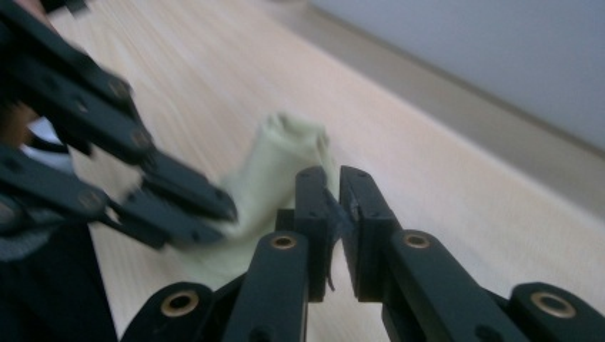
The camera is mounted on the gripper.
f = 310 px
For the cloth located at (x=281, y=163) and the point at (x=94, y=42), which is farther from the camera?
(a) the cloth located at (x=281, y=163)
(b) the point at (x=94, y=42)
(b) the point at (x=94, y=42)
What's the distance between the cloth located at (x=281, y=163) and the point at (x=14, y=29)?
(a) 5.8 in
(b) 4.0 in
(b) 4.0 in
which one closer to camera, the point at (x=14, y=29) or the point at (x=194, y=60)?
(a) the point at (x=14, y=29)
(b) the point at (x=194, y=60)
(a) the point at (x=14, y=29)
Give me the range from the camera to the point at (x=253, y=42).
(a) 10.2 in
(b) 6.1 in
(a) 10.2 in
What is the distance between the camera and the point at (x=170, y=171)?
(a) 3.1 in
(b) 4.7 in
(b) 4.7 in
